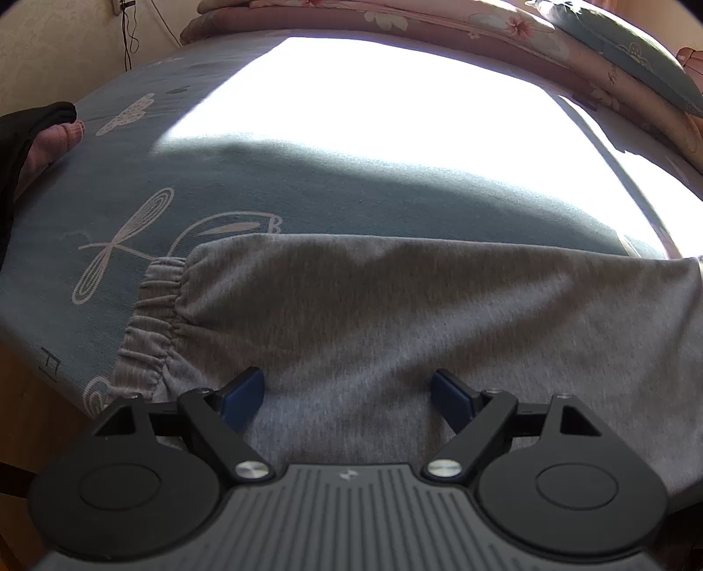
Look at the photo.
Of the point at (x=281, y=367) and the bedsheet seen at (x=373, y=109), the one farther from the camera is the bedsheet seen at (x=373, y=109).
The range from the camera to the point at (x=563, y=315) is 18 cm.
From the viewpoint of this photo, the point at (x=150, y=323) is 16 cm away.
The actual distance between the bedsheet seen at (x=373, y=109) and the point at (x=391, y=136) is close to 7 cm.
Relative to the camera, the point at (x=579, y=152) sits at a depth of 34 cm.
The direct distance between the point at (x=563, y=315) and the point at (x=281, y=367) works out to 17 cm.
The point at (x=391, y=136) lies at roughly 29 cm from the camera.
